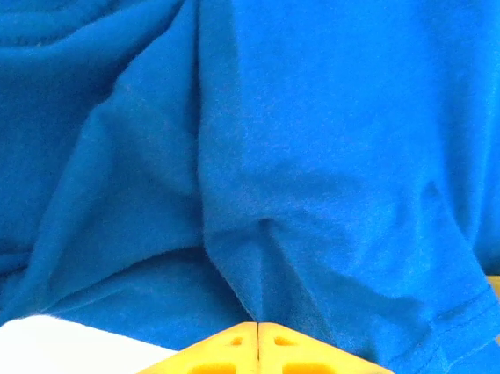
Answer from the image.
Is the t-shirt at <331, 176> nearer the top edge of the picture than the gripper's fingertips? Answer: yes
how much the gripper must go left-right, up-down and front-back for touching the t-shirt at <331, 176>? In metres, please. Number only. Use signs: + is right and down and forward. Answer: [0.03, -0.03, 0.05]
